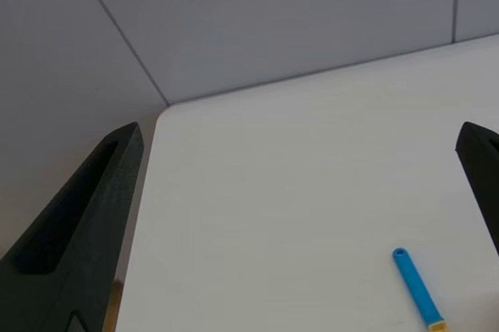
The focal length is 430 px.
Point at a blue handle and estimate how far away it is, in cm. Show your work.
Pixel: (411, 276)
Opposite edges: (396, 248), (435, 323)
Size in the image = √((435 − 396)² + (323 − 248)²) = 85 px
Physical size ≈ 7.3 cm
Depth = focal length × physical size ÷ size in the image = 430 × 7.3 ÷ 85 = 36.9 cm
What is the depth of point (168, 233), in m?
0.498
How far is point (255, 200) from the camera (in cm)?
49.3
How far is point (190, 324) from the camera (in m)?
0.423
